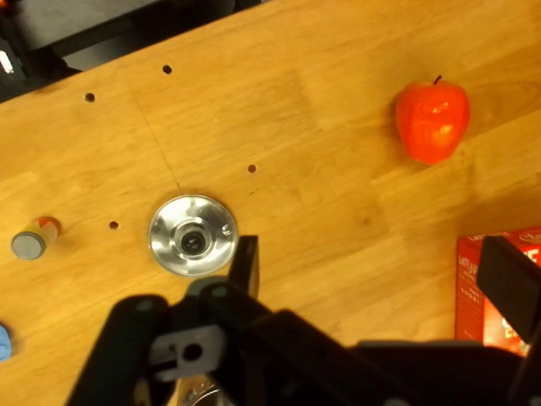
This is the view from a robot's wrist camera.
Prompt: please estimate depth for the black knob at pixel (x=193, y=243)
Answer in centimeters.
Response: Approx. 45.3 cm.

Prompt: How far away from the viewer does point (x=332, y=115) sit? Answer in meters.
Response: Approx. 0.455 m.

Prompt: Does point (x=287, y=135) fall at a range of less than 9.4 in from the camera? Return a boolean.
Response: False

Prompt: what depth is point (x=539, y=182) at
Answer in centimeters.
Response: Approx. 50.9 cm.

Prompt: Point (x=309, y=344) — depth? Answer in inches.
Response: Approx. 3.4 in.

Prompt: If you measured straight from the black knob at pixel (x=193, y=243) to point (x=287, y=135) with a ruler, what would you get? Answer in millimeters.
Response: Approx. 156 mm.

